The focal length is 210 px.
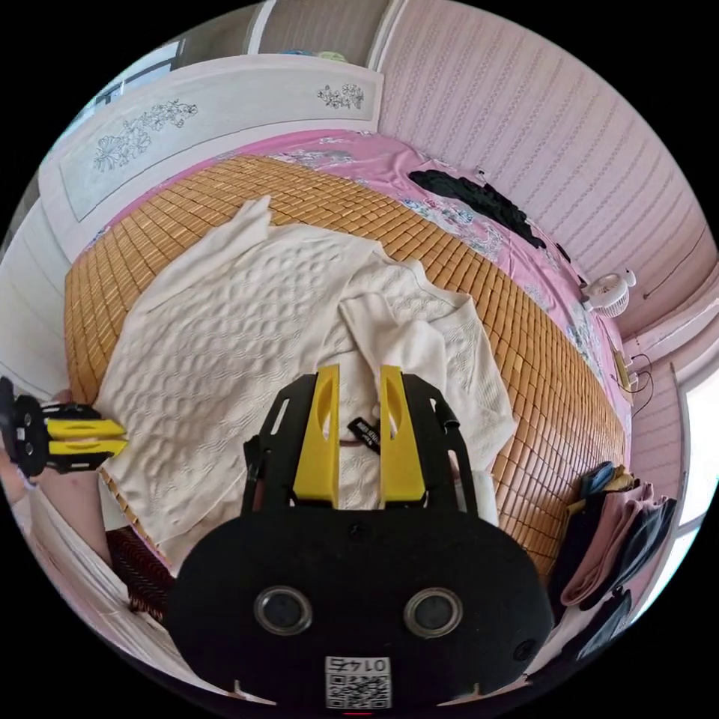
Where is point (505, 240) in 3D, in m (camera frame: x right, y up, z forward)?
(0.565, 0.483, 0.620)

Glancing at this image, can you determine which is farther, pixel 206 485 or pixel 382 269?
pixel 382 269

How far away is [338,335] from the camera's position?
312 mm

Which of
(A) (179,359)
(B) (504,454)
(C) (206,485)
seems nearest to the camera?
(C) (206,485)

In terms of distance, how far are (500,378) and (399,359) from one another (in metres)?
0.21

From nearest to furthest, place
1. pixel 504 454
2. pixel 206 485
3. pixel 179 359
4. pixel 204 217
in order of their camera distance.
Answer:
pixel 206 485 < pixel 179 359 < pixel 504 454 < pixel 204 217

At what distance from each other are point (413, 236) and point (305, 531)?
59.1 cm

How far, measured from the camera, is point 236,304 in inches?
11.42

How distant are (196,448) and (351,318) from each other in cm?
28.7

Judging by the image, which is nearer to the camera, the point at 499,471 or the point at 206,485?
the point at 206,485

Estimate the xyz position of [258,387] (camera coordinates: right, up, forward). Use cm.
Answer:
(-13.0, -2.9, 25.1)

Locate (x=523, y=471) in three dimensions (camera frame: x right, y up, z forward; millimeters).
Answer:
(304, -198, 293)

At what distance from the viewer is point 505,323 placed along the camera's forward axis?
0.42 meters

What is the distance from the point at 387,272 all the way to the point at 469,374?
23.7 centimetres

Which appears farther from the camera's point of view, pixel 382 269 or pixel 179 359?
pixel 382 269

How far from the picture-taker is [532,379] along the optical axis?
0.38 m

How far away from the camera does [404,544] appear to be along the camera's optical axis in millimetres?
40

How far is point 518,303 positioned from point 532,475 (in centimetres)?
43.2

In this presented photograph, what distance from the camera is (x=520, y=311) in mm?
456

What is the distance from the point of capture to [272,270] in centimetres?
32.5

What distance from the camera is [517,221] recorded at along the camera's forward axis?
69.5 cm

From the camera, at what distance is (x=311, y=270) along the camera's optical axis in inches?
13.53

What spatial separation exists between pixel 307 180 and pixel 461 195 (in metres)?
0.65
